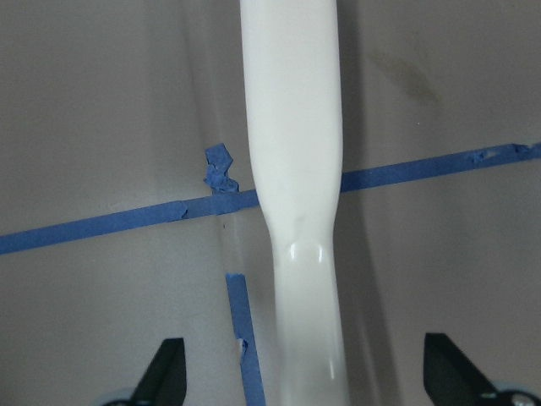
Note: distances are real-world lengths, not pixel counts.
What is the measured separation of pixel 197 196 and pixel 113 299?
6.8 cm

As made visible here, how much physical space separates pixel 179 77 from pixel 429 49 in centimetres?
12.8

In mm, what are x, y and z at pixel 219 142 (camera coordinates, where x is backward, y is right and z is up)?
(-200, -27, 31)

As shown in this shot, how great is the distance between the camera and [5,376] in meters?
0.200

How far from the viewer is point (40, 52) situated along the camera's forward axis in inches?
8.04

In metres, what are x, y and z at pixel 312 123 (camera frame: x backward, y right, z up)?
(-0.148, 0.015, 0.030)

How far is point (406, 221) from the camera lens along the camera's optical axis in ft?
0.647

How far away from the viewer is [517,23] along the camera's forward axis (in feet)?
0.651

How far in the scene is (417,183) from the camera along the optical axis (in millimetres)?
198

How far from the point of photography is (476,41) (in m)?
0.199

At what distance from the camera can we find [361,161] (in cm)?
19.9

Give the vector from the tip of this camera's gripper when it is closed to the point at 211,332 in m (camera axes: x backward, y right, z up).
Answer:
(-0.037, -0.042, -0.007)

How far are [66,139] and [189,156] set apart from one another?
6.5cm

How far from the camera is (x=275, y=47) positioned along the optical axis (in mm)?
149

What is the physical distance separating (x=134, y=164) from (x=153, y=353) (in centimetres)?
9.6

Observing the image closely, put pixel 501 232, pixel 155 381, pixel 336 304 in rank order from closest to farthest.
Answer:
1. pixel 155 381
2. pixel 336 304
3. pixel 501 232

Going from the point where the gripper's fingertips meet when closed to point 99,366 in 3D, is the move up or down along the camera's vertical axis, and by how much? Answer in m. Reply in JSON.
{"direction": "down", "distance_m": 0.025}

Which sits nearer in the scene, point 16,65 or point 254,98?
point 254,98

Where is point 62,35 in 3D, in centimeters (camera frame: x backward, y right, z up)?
(-20.4, -10.9, 8.8)

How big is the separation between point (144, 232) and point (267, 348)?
0.085 metres

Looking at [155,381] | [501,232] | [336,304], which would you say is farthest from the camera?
[501,232]

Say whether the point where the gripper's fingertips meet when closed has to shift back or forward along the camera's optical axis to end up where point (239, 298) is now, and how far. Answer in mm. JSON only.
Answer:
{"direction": "forward", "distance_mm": 37}

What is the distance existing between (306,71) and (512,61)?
0.398 feet

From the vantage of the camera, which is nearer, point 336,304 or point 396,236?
point 336,304

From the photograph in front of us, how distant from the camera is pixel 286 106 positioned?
0.147 m

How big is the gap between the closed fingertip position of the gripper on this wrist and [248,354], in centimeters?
4.6
